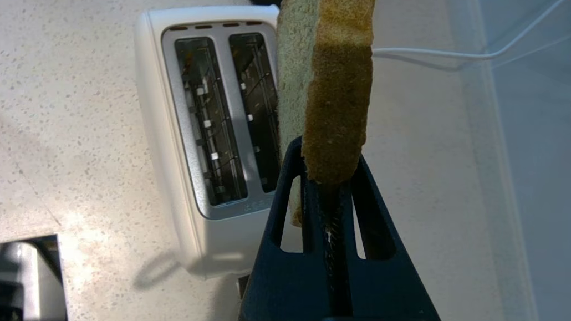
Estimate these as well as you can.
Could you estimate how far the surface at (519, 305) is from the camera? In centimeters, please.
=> 52.8 centimeters
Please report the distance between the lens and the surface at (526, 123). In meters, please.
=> 0.492 meters
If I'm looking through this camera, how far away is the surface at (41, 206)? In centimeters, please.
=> 36.2 centimeters
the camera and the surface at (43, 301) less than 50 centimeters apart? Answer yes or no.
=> Yes
